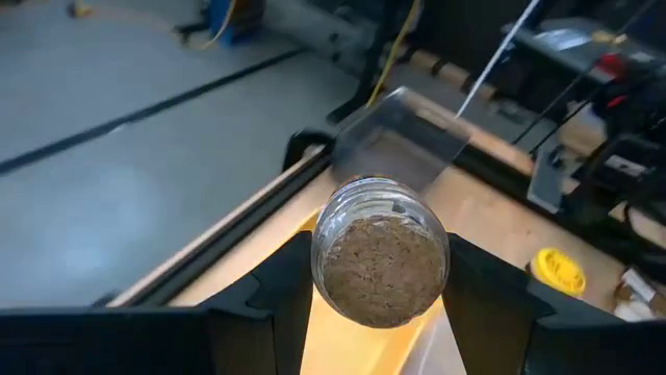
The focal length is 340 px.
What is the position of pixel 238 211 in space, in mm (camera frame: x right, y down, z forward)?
(-109, 23, 378)

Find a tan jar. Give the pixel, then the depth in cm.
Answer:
(380, 261), 8.2 cm

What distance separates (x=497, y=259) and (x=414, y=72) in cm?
313.9

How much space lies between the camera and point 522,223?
522 millimetres

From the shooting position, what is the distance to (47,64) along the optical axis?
6.206 ft

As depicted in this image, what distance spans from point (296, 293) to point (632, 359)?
59 mm

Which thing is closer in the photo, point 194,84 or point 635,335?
point 635,335

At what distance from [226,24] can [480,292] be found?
2813mm

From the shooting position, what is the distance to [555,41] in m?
0.808

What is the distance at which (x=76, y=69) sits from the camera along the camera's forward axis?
1915mm

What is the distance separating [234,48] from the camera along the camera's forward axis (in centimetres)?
254.3

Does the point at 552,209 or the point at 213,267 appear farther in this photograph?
the point at 552,209

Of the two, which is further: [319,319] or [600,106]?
[600,106]

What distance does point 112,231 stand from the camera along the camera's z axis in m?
1.274

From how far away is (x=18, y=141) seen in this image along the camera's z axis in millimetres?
1464

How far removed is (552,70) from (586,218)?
1.465 ft

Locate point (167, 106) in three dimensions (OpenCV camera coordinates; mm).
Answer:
(-948, -473, 1879)

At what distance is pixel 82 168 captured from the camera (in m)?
1.446
